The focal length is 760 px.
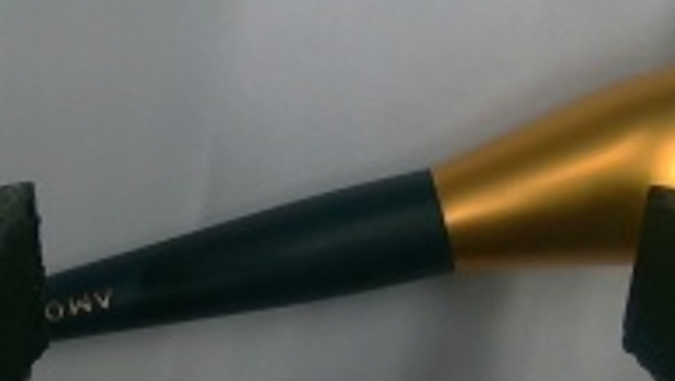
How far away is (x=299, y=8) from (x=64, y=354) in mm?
79

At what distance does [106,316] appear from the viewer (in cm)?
13.3

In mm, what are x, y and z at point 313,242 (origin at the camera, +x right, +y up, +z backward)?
(-4, -9, -126)

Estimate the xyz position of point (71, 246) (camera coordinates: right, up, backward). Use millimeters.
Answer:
(-50, -11, -140)

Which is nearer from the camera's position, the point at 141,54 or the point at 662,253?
the point at 662,253

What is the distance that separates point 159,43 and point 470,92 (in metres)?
0.06

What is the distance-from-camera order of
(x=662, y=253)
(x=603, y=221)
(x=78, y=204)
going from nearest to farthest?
(x=662, y=253), (x=603, y=221), (x=78, y=204)

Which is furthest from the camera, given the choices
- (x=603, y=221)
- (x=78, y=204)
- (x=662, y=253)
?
(x=78, y=204)

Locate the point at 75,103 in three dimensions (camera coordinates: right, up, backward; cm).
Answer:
(-4.9, 1.6, -13.7)

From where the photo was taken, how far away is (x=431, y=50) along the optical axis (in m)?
0.13

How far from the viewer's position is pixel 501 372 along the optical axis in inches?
5.50

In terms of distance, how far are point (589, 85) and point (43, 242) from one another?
4.05 inches

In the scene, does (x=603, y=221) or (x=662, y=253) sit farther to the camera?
(x=603, y=221)

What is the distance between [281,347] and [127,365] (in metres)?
0.03

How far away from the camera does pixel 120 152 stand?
138mm

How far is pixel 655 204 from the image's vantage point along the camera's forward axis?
3.50 inches

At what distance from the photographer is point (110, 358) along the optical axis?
142mm

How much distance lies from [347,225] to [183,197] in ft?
0.11

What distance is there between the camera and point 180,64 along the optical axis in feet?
0.45

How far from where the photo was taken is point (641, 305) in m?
0.09

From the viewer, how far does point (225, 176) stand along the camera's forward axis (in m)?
0.14

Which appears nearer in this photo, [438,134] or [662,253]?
[662,253]

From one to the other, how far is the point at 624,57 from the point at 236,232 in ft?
0.24
